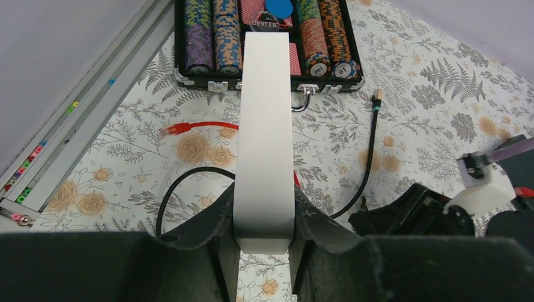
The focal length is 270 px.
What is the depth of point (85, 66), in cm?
39.4
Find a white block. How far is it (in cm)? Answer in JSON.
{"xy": [264, 126], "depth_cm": 11.6}
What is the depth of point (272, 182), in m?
0.106
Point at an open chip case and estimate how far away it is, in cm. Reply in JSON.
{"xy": [202, 82], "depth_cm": 38.2}
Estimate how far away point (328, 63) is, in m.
0.434
